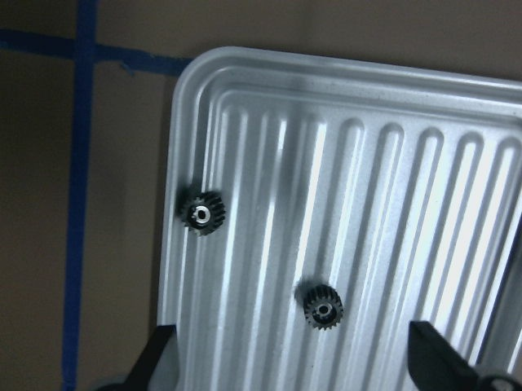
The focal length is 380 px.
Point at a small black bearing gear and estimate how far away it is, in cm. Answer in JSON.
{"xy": [323, 305], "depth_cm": 21.2}
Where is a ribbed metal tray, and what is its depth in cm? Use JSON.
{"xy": [367, 178], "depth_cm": 20.0}
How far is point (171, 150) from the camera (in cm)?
19.1
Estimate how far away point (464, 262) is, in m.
0.210
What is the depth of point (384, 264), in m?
0.212
